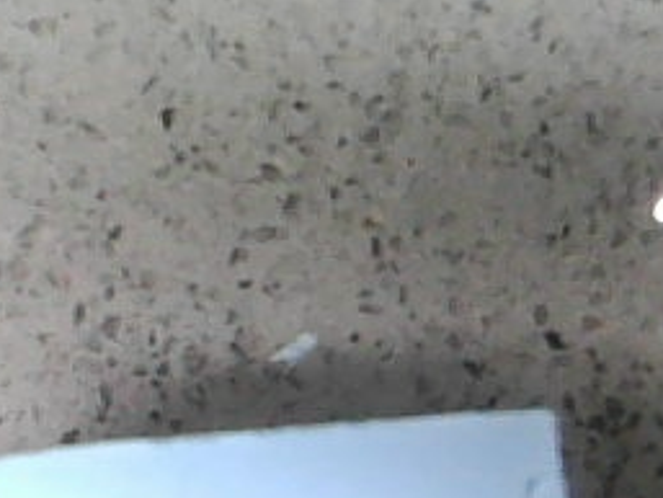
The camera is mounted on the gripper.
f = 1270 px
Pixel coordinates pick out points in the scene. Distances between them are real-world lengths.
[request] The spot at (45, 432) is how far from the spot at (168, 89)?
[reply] 2 in.
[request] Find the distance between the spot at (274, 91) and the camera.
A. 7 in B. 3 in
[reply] A.
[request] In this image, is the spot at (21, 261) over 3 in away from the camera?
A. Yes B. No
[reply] A.
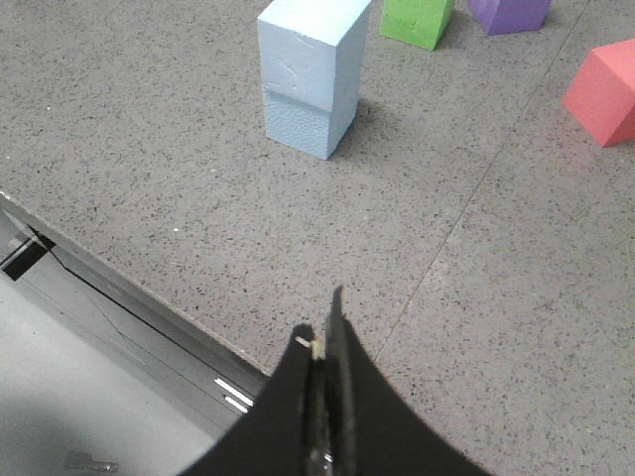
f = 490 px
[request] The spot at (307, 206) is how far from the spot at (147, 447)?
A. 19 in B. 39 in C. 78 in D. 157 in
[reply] B.
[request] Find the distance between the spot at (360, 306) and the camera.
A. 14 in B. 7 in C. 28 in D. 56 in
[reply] A.
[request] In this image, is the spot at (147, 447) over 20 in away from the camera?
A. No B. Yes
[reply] B.
